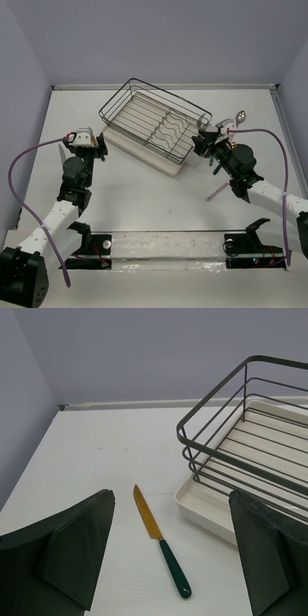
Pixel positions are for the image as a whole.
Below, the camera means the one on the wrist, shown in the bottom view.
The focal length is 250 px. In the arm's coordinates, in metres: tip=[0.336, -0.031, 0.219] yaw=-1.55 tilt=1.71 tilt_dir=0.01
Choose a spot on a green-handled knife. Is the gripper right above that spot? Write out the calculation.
Green-handled knife: pixel (160, 542)
Where the gripper would land: (183, 607)
Offset right in the picture: about -0.029 m
Offset up in the picture: about 0.079 m
Picture right, in the arm's axes = (cos(yaw), sin(yaw)) = (cos(-1.55), sin(-1.55)) = (0.021, -1.000)
Picture up, in the arm's axes = (-sin(yaw), cos(yaw)) = (1.000, 0.021)
Move = offset right * picture right + offset up * picture up = -0.029 * (0.021, -1.000) + 0.079 * (1.000, 0.021) = (0.078, 0.031) m
New position = tip + move = (0.336, -0.031) + (0.078, 0.031) = (0.414, 0.000) m
Length of the move = sqrt(0.078^2 + 0.031^2) = 0.084 m
Lined up (within 0.02 m)? 0.084 >= 0.02, so no
